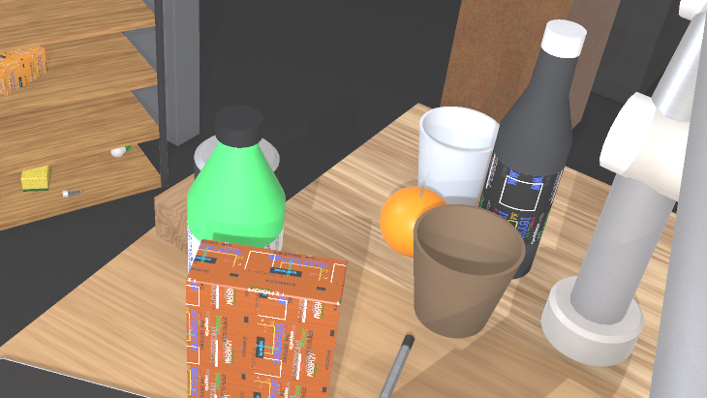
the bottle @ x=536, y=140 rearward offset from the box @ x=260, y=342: 16.1 centimeters.
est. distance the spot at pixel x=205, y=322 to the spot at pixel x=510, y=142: 30.2 centimeters.
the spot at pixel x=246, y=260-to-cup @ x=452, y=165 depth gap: 26.3 centimeters.
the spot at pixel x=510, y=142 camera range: 66.6 centimeters.
